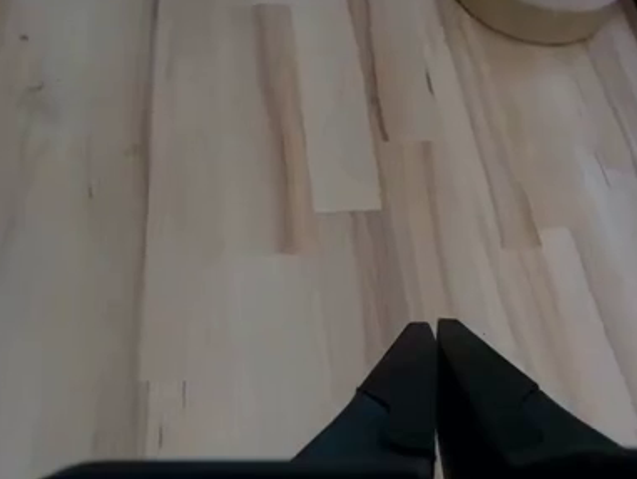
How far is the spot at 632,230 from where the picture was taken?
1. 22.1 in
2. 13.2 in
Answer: 2
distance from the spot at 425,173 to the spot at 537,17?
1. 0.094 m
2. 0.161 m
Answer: 2
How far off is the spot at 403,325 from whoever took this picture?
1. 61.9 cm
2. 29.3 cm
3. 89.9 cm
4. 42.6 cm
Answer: 2
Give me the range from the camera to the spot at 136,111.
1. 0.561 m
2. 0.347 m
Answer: 2
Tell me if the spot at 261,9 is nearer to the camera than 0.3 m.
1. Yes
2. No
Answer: 2
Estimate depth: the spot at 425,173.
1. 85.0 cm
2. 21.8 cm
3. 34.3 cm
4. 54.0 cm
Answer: 3
